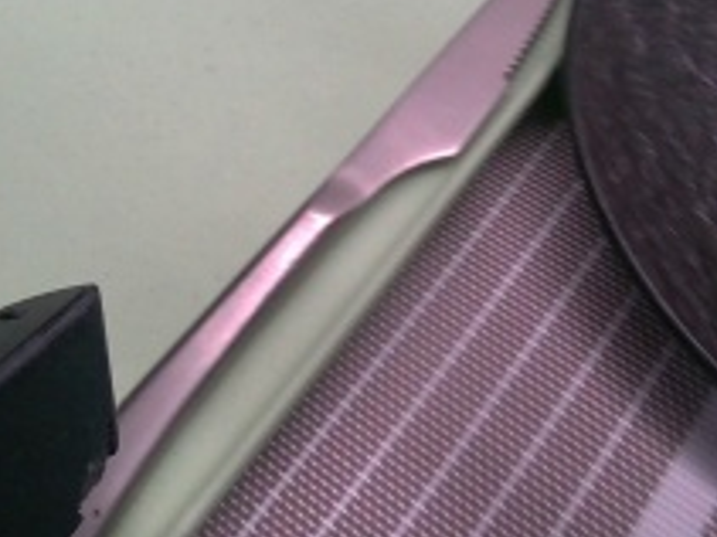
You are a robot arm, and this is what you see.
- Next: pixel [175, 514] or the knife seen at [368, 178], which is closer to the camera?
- Pixel [175, 514]
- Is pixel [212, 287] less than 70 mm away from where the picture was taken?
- No
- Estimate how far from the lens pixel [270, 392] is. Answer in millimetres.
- 166 mm
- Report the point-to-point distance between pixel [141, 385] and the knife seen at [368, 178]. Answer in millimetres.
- 72 mm
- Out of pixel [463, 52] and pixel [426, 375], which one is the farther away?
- Pixel [463, 52]
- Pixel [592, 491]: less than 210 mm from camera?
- Yes
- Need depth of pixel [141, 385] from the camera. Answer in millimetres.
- 168 mm
